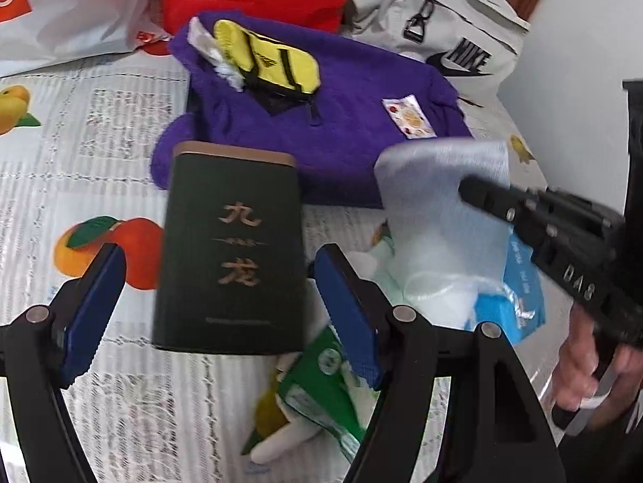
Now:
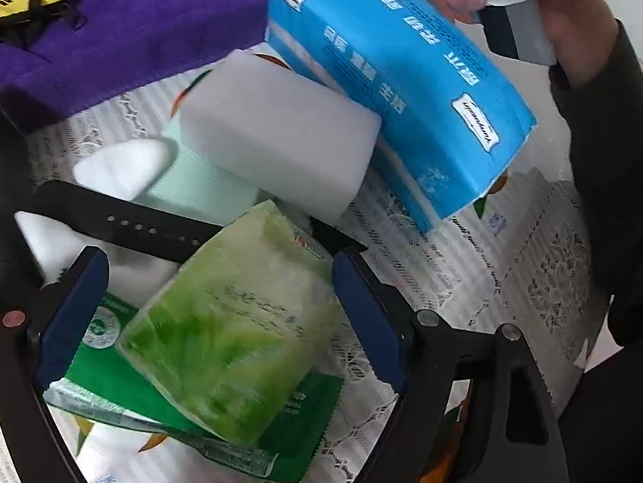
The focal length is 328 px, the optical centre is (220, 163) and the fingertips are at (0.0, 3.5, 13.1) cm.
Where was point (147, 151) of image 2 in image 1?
[373, 265]
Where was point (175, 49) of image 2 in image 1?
[377, 190]
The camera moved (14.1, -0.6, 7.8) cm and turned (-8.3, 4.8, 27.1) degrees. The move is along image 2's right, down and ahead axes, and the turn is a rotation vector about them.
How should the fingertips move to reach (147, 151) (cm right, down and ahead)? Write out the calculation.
Same point in image 1: (373, 265)
Lens distortion: too large to triangulate
Depth ≈ 15.0 cm
Right of the camera = (x − centre x) × depth / focal length = (147 − 220) × 15.0 / 328 = -3.3 cm
Down from the camera = (y − centre y) × depth / focal length = (151 − 163) × 15.0 / 328 = -0.5 cm
From the fingertips = (right, down, depth) − fingertips = (-3.3, -0.5, 15.0) − (0.0, 3.5, 13.1) = (-3.3, -4.0, 1.9) cm
Would the fingertips close on that exact spot? no
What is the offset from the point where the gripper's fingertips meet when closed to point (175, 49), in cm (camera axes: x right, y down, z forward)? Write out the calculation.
Same point in image 1: (377, 190)
Lens distortion: too large to triangulate
Depth ≈ 18.3 cm
Right of the camera ≈ -2.6 cm
Down from the camera ≈ -6.7 cm
From the fingertips = (right, down, depth) − fingertips = (-2.6, -6.7, 18.3) − (0.0, 3.5, 13.1) = (-2.6, -10.2, 5.2) cm
Would the fingertips close on that exact spot? no
